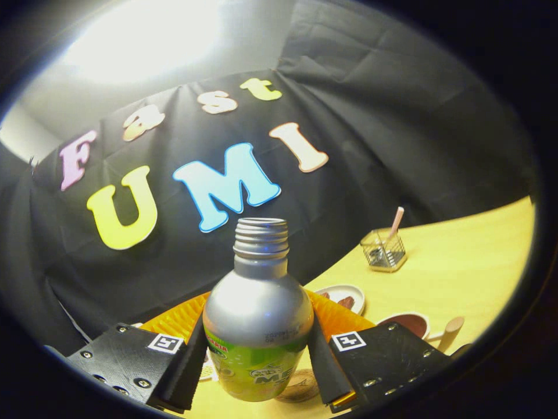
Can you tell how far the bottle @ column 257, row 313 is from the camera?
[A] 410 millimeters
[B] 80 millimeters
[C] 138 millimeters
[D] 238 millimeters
B
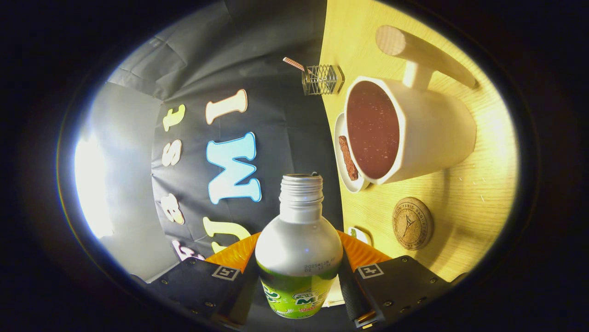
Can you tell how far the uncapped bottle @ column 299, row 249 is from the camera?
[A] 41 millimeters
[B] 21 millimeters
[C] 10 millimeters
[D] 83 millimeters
D
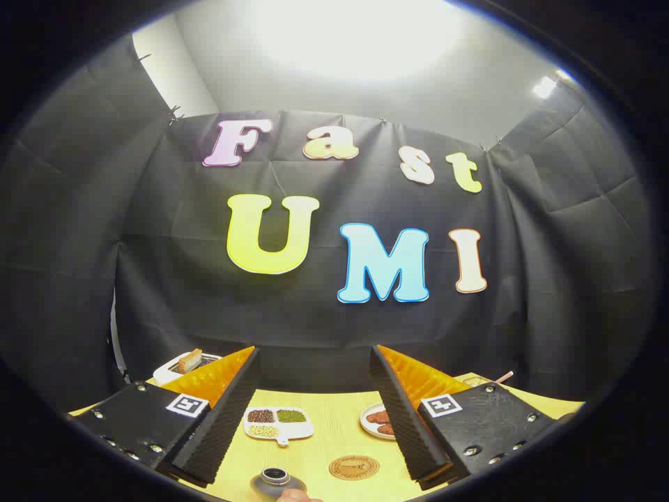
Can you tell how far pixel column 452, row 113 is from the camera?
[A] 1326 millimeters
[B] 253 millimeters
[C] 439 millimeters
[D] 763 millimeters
A
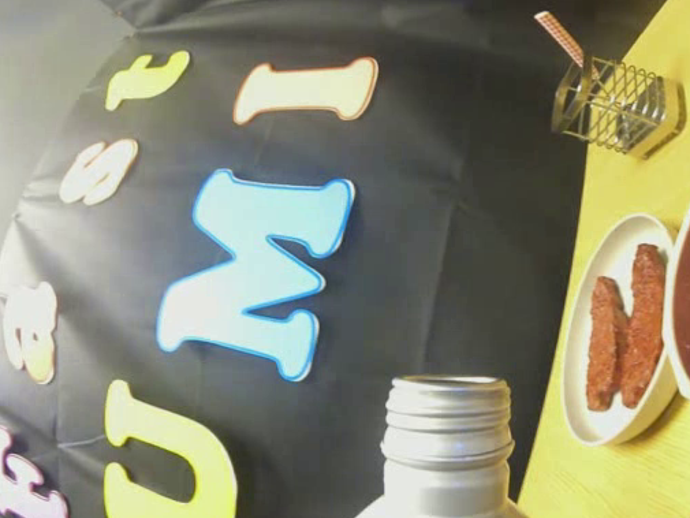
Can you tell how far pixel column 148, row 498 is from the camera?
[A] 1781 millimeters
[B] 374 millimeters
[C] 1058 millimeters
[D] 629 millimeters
D
